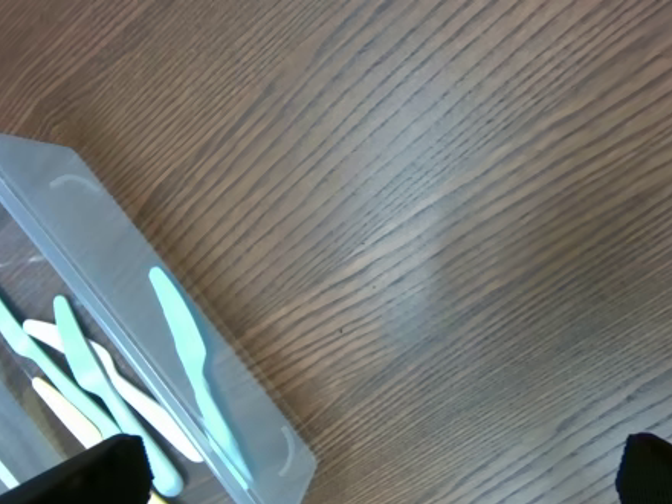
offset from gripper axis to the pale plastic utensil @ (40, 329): left by 261 millimetres, down by 125 millimetres
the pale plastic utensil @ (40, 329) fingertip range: 384 millimetres
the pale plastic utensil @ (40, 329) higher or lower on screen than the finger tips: higher
